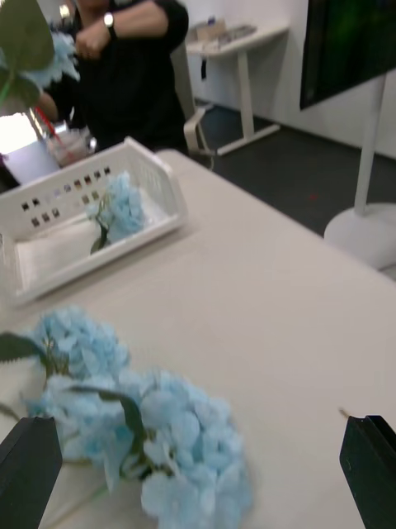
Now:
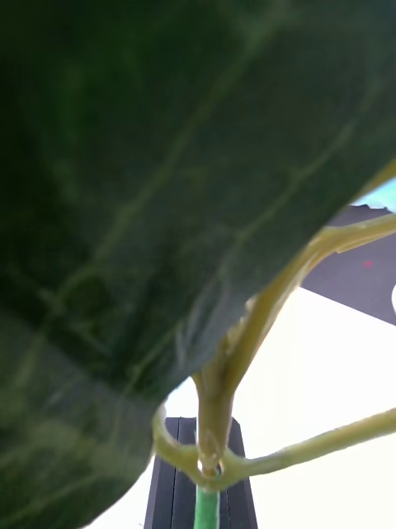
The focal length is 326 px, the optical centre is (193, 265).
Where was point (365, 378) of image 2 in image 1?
[265, 271]
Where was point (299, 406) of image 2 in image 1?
[199, 286]
